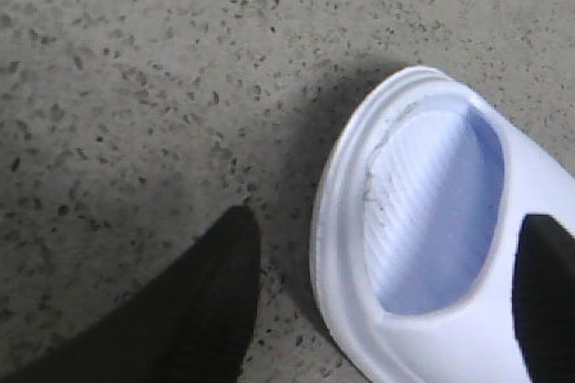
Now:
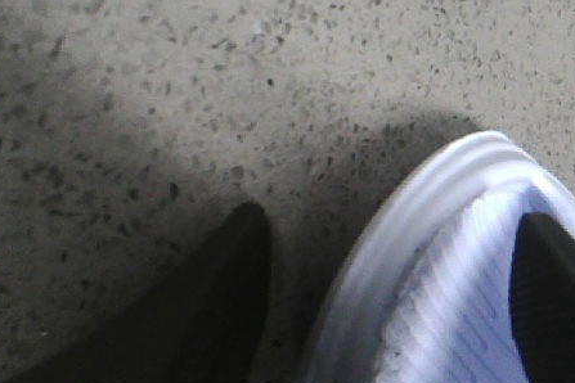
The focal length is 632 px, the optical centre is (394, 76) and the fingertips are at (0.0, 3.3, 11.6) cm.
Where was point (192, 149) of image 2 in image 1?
[225, 70]
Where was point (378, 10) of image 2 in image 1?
out of view
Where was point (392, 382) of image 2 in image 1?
[381, 233]
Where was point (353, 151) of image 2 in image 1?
[335, 84]
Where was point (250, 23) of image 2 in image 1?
out of view
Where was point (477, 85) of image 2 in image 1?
[424, 45]
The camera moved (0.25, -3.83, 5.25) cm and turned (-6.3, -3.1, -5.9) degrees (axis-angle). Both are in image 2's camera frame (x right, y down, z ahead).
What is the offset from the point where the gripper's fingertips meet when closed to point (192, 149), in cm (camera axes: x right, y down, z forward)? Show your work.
Same point in image 1: (225, 70)
Lens distortion: small
With the camera's turn undone = (225, 70) rotated by (6.3, 3.1, 5.9) degrees = (265, -15)
Parallax in y = -15 - 149 = -164 px
Pixels from centre = -15 - 76 = -91 px
Depth = (focal length * move down - pixels from centre * move ahead) / parallax = (632 * (-3.83) - (-91) * 5.25) / (-164) = (-2420.56 - (-477.75)) / (-164) = -1942.81 / (-164) = 11.8 cm
Right of the camera = (x - centre x) * depth / focal length = (192 - 394) * 11.8 / 632 = -3.8 cm
Down from the camera = (y - centre y) * depth / focal length = (149 - 76) * 11.8 / 632 = 1.4 cm
From the fingertips = (right, down, depth) - fingertips = (-3.8, 1.4, 11.8) - (0.0, 3.3, 11.6) = (-3.8, -1.9, 0.2) cm
Is that point where the fingertips would close? maybe
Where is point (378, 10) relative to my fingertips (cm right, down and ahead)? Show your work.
Same point in image 1: out of view, so can't triangulate
Depth by eye: about 15.3 cm
Right of the camera = (x - centre x) * depth / focal length = (378 - 394) * 15.3 / 632 = -0.4 cm
Down from the camera = (y - centre y) * depth / focal length = (10 - 76) * 15.3 / 632 = -1.6 cm
From the fingertips = (right, down, depth) - fingertips = (-0.4, -1.6, 15.3) - (0.0, 3.3, 11.6) = (-0.4, -4.9, 3.7) cm
Is that point where the fingertips would close? no
